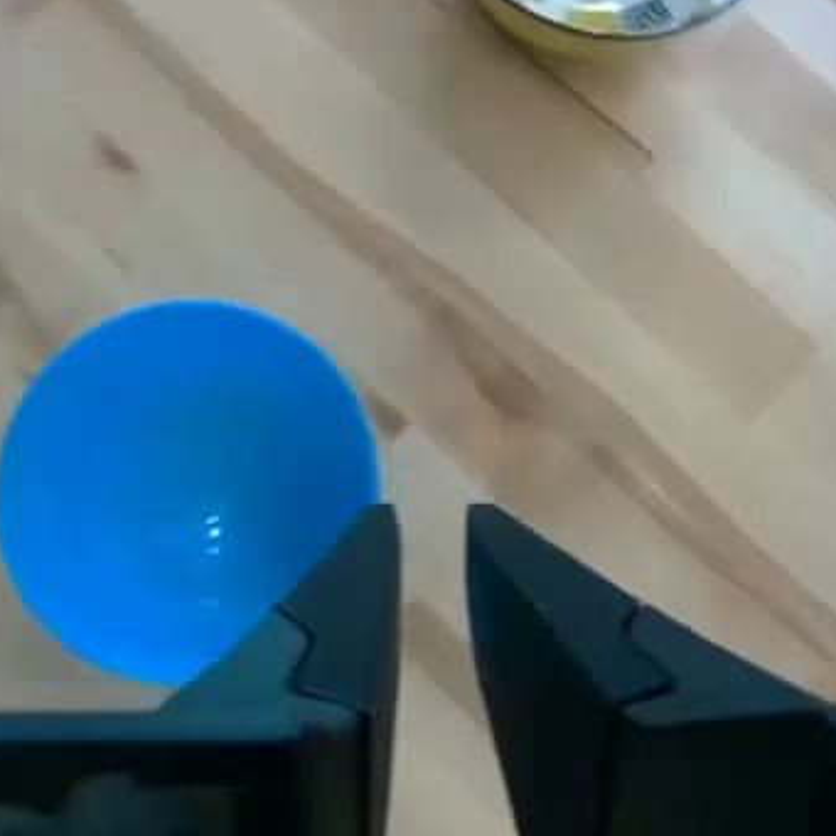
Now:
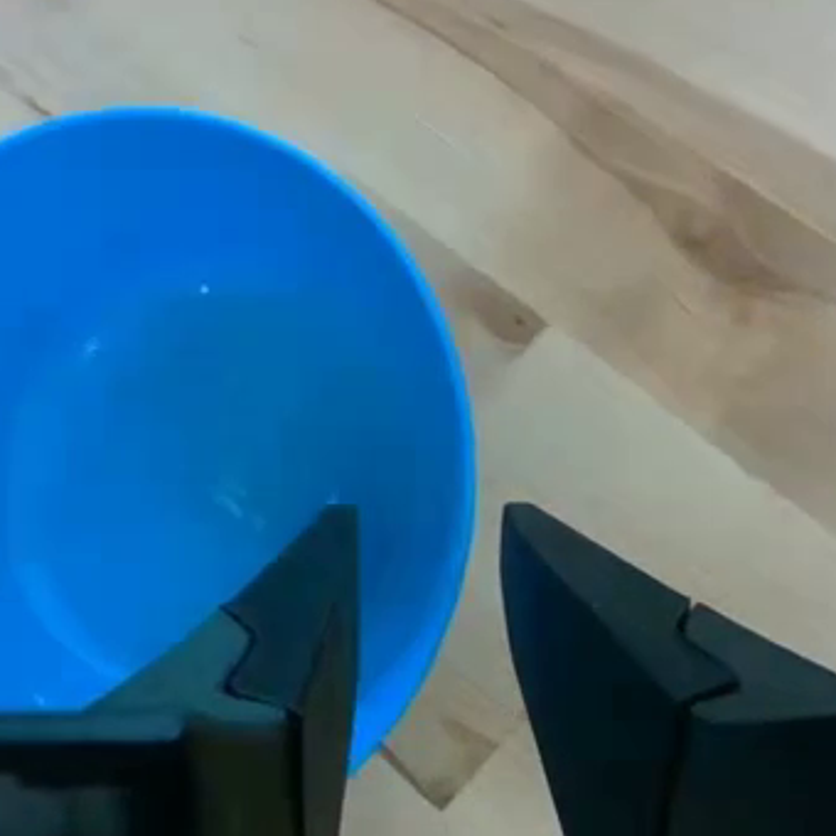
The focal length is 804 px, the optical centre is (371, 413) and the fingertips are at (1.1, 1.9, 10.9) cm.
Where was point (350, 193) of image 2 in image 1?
[316, 351]
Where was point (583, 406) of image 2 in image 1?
[425, 469]
